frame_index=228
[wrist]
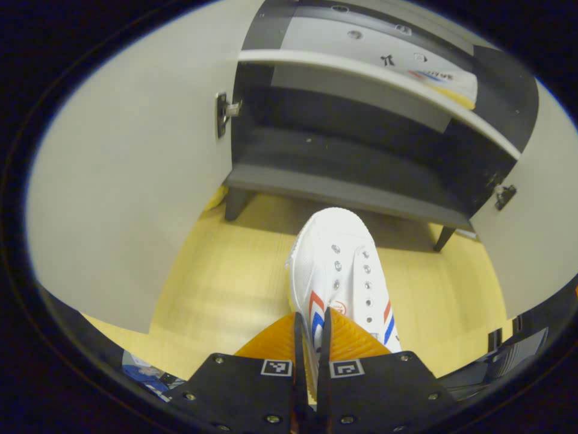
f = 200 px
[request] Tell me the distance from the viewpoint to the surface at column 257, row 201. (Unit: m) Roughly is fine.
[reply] 0.36 m
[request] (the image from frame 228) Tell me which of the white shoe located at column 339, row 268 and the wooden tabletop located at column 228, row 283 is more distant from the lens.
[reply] The wooden tabletop
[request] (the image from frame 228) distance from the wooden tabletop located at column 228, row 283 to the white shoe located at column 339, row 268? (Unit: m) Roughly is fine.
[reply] 0.16 m
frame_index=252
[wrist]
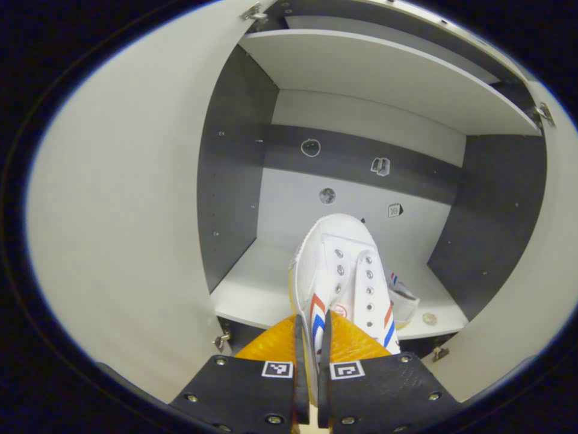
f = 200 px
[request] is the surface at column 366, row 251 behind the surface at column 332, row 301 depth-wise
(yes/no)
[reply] Yes
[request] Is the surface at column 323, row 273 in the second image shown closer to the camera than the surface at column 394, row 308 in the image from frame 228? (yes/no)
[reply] Yes
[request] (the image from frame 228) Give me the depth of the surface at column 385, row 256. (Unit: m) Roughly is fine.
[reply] 0.30 m
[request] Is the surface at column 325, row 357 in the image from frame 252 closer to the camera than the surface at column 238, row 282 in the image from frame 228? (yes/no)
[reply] Yes
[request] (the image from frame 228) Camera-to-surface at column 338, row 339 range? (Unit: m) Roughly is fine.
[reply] 0.09 m
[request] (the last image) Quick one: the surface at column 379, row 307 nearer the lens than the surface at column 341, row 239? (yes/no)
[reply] Yes
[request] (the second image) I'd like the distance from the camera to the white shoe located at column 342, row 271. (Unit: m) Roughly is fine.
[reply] 0.16 m
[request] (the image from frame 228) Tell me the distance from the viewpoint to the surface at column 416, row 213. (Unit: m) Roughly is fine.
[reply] 0.20 m
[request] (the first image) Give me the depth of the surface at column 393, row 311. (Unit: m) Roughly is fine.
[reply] 0.22 m
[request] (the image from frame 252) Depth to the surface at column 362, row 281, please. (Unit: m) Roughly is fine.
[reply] 0.15 m
